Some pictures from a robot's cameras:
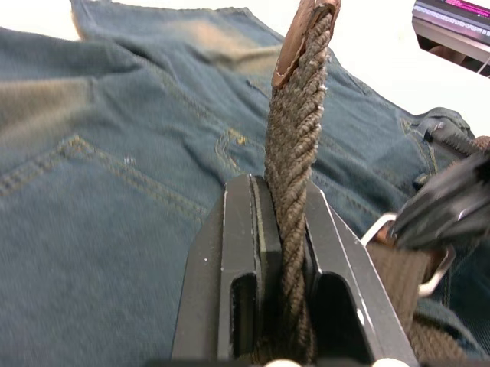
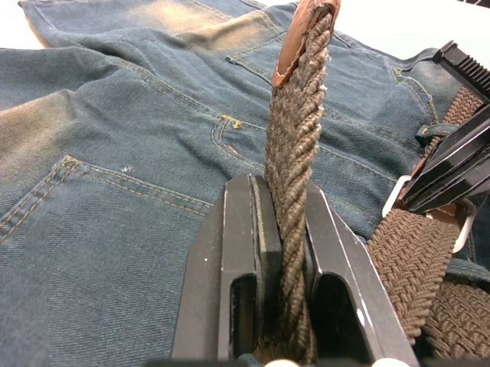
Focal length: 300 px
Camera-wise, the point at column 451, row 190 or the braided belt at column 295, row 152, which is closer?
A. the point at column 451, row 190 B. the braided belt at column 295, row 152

B

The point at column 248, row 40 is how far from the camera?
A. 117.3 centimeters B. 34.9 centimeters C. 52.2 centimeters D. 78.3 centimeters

B

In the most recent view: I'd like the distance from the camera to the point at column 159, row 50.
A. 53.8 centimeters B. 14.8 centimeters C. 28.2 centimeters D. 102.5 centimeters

C

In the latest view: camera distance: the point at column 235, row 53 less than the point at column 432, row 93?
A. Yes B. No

B

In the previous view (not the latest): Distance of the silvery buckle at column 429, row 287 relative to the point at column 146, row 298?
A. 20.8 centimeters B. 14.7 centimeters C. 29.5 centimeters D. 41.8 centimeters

B

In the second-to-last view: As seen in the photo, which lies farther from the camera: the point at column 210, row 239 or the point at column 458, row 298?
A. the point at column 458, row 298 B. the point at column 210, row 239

A

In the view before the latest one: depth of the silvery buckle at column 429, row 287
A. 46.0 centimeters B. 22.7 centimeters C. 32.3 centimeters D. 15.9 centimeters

D

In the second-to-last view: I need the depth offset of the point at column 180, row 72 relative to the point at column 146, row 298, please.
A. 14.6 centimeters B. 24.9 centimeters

A

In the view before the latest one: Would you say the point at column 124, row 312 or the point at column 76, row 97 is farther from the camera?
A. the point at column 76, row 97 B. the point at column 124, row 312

A

